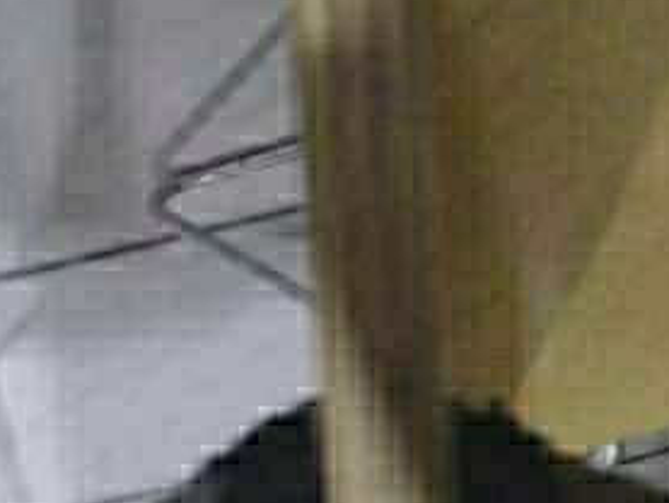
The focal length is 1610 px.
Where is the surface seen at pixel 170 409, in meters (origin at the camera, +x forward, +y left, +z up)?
(0.960, 0.097, -0.094)

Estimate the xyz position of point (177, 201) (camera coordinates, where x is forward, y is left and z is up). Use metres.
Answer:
(0.915, 0.088, 0.027)

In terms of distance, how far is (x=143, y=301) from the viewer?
92.9 cm

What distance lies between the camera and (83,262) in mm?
910

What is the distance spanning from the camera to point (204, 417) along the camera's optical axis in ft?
3.178

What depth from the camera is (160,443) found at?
96.9 cm

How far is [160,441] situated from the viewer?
969 millimetres

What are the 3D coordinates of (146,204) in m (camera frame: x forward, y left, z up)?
(0.904, 0.104, 0.026)

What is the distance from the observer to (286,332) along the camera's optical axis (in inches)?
37.81

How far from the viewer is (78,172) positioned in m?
0.887

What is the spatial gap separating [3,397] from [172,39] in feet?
0.755

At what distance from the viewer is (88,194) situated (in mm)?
894

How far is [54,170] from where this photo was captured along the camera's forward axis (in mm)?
884
